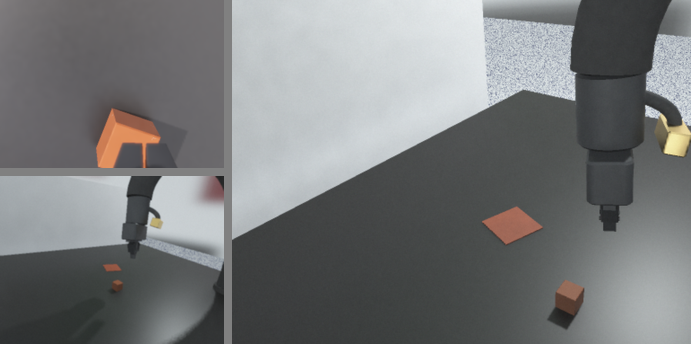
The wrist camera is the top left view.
distance from camera to the cube at pixel (123, 132)?
A) 147 mm B) 210 mm
B)

From this vantage point, how far off is the spot at (106, 76)?
A) 229 mm B) 344 mm
A)

At what distance from the camera does the spot at (99, 59) appear?
A) 131 mm B) 76 mm C) 227 mm D) 44 mm
C)

What's the z-distance of the spot at (160, 55) from the camera?
A) 110 mm B) 229 mm
B)

The spot at (8, 115) — depth?
A) 134 mm B) 396 mm C) 230 mm D) 78 mm
C)

